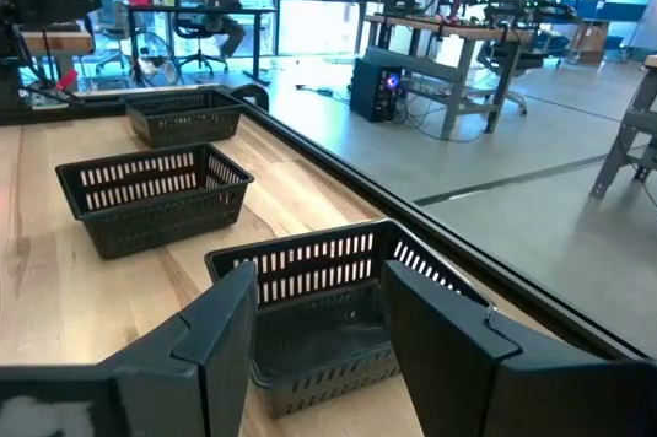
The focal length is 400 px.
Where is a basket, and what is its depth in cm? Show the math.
Pixel: (323, 351)
Edges: (328, 229), (381, 380)
Size in pixels = sqrt((381 - 328)**2 + (380 - 229)**2) = 160 px
Real size ~ 11.0 cm
Depth = focal length * real size / size in pixels = 400 * 11.0 / 160 = 27.5 cm
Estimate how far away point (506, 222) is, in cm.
210.7
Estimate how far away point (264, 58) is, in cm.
512.4
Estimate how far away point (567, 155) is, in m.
3.042
